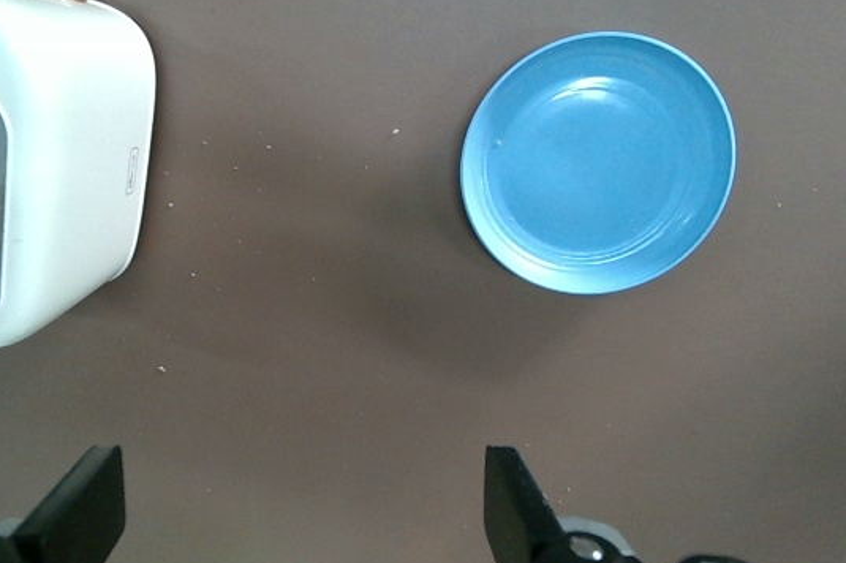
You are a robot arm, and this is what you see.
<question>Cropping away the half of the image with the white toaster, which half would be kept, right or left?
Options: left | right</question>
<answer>right</answer>
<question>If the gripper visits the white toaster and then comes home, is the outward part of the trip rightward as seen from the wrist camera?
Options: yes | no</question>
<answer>no</answer>
